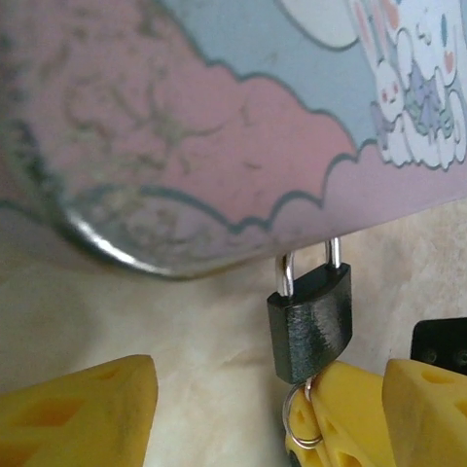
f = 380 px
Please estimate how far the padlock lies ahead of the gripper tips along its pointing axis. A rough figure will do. Approx. 22 mm
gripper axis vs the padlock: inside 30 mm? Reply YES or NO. YES
